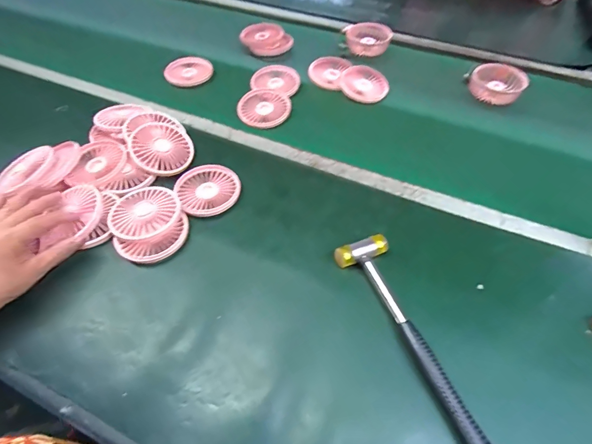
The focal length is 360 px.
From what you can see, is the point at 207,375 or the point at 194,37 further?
the point at 194,37

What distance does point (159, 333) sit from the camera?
38.9 centimetres

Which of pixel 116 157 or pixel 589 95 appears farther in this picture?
pixel 589 95

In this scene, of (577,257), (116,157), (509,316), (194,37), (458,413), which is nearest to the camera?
(458,413)

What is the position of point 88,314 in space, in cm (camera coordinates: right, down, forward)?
(-23.2, 10.3, 40.3)

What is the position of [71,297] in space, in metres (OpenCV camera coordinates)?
(-0.255, 0.086, 0.411)

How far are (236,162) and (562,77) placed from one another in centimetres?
66.8

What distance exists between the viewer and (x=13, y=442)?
0.269 meters

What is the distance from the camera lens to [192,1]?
32.02 inches

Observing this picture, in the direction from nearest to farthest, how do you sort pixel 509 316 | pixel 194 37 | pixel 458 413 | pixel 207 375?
1. pixel 458 413
2. pixel 207 375
3. pixel 509 316
4. pixel 194 37

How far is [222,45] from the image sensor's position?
0.945m

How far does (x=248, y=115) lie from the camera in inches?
24.31

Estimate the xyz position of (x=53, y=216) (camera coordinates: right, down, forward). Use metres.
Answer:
(-0.277, -0.006, 0.413)

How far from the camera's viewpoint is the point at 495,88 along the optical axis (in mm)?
662

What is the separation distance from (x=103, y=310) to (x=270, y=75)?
49.5cm

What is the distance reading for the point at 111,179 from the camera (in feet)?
1.626

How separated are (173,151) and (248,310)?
0.263m

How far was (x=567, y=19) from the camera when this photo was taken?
37.48 inches

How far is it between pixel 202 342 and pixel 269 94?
45.1cm

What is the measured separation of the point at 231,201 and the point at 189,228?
0.215 ft

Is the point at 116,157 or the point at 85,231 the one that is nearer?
the point at 85,231

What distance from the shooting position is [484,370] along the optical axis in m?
0.376

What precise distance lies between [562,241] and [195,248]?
466mm
